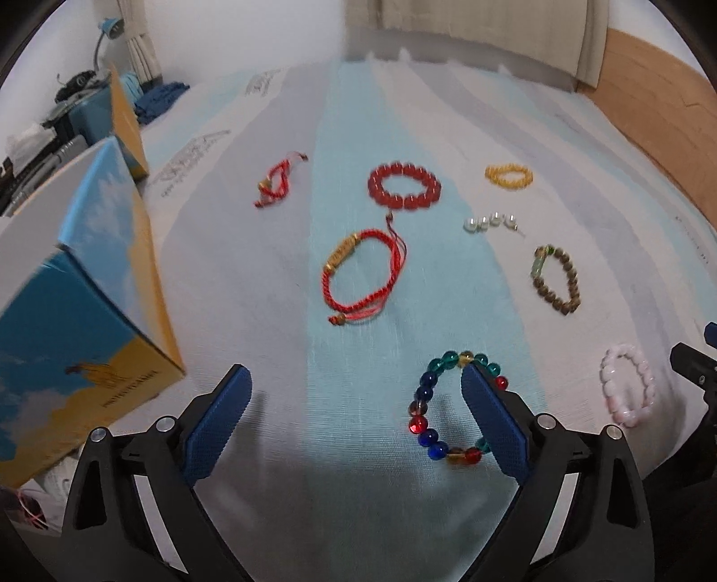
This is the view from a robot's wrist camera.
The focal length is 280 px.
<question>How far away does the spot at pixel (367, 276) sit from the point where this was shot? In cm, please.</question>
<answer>18.8 centimeters</answer>
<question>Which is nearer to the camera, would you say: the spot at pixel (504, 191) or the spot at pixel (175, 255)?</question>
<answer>The spot at pixel (175, 255)</answer>
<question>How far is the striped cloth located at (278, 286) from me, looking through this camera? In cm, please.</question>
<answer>18.5 centimeters</answer>
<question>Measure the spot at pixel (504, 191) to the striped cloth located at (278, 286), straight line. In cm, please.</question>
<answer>25.6 centimeters</answer>
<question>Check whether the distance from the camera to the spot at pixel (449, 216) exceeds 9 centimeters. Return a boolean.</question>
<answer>True</answer>
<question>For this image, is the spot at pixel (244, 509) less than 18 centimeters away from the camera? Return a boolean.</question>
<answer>True</answer>
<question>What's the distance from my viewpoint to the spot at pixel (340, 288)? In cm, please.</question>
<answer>18.3 centimeters</answer>
